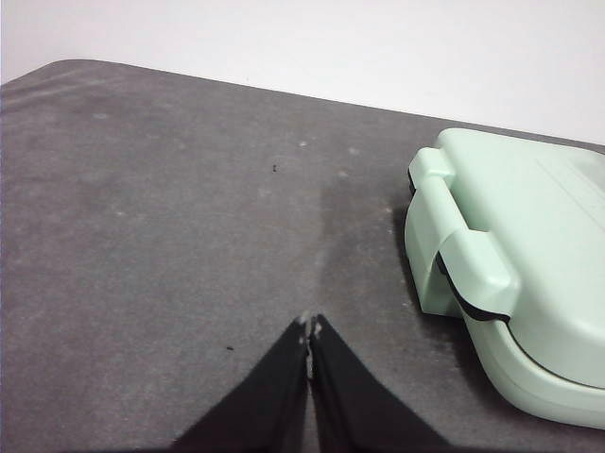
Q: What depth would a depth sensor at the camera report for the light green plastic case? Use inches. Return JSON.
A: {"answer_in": 9.5}
